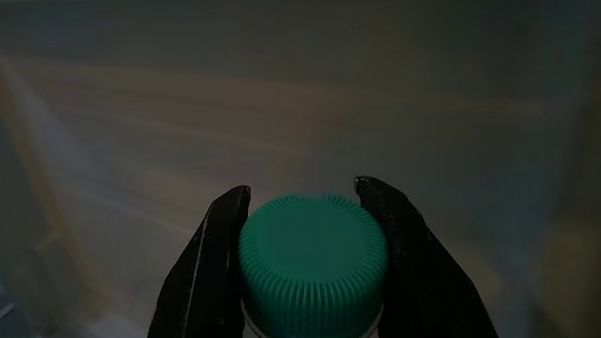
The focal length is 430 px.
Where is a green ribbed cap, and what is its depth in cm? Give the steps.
Position in the image: (312, 252)
Endpoints: (243, 274), (383, 274)
Size in pixels = 383 - 243 = 140 px
Actual size ≈ 2.4 cm
Distance from the camera = focal length × actual size / size in pixels = 430 × 2.4 / 140 = 7.4 cm
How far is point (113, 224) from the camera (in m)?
0.323
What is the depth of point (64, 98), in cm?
28.6
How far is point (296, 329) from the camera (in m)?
0.072
